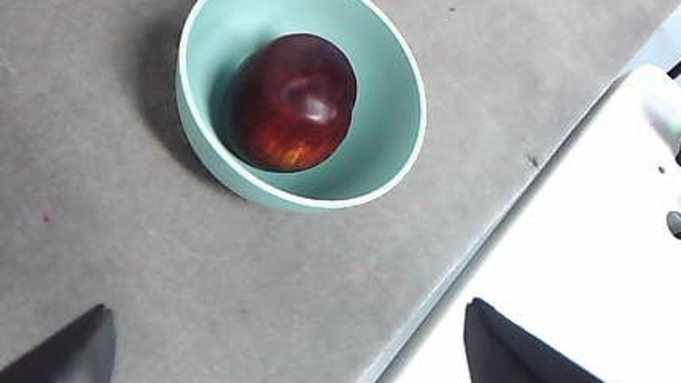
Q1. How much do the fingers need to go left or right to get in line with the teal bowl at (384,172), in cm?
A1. right 4.2 cm

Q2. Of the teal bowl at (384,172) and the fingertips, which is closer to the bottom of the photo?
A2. the fingertips

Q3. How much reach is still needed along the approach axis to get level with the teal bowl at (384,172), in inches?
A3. roughly 8.0 in

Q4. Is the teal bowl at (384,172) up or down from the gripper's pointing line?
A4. down

